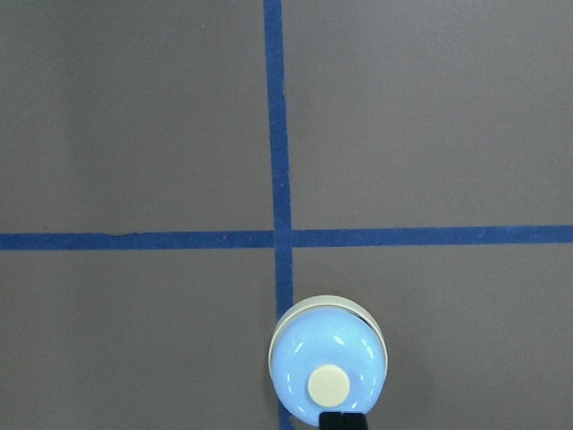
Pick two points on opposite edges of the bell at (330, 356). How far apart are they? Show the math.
Real span ≈ 6.1 cm
Edges: (269, 372), (384, 343)
Apparent span = √((384 − 269)² + (372 − 343)²) = 119 px
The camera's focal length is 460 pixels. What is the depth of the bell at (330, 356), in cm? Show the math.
Distance = focal length × real span / apparent span = 460 × 6.1 / 119 = 23.6 cm
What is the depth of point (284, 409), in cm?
26.5
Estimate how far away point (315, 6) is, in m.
0.25
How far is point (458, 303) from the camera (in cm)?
25.6
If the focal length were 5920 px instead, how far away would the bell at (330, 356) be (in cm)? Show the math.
Distance = focal length × real span / apparent span = 5920 × 6.1 / 119 = 303.5 cm
